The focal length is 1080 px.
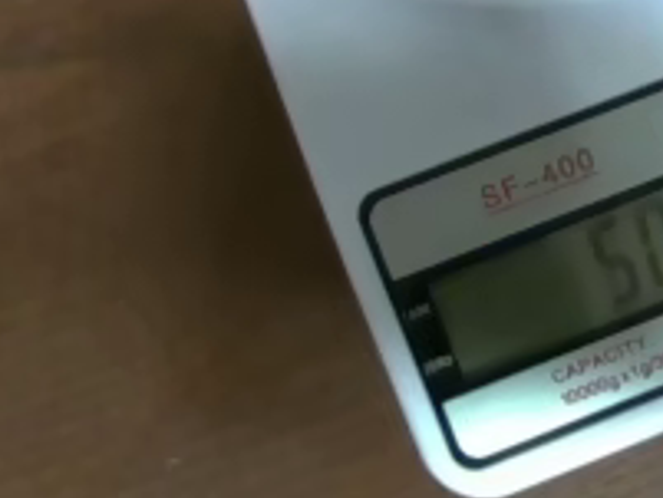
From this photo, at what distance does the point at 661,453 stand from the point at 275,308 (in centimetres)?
8.4

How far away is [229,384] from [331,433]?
0.023 meters

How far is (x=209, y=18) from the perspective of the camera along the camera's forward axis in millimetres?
236

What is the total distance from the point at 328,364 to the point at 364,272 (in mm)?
27

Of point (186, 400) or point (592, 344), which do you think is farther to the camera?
point (186, 400)

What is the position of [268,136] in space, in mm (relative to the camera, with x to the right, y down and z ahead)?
(-12, -23, 230)

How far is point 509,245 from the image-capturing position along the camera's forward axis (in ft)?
0.657

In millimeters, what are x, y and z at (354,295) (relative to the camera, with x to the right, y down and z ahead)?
(6, 9, 222)

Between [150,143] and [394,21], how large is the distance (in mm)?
60

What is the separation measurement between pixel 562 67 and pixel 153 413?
10.7 cm

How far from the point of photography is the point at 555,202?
0.654 ft

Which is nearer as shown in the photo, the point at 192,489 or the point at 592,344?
the point at 592,344

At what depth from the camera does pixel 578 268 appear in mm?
198

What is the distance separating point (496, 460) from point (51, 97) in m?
0.120

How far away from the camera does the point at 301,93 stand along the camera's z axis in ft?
0.680

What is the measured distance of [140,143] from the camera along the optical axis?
23.5 centimetres

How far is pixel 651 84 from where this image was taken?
19.8 cm

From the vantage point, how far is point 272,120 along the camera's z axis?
231mm

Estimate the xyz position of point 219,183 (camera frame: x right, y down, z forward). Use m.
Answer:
(-0.022, -0.014, 0.231)

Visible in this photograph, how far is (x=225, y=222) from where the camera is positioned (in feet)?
0.752
